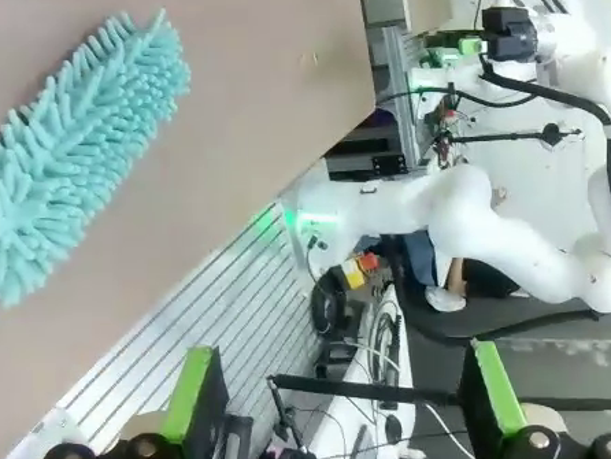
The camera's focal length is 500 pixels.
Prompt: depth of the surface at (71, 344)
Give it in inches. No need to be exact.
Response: The camera is 16 in from the surface at (71, 344).

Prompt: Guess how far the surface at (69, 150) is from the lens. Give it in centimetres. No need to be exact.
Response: Roughly 40 cm.

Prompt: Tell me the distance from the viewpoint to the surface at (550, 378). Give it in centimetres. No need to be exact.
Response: Close to 245 cm.

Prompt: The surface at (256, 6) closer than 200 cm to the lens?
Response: yes

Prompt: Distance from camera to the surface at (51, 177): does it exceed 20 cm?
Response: yes

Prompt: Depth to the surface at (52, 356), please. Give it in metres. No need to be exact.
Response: It's roughly 0.39 m from the lens.

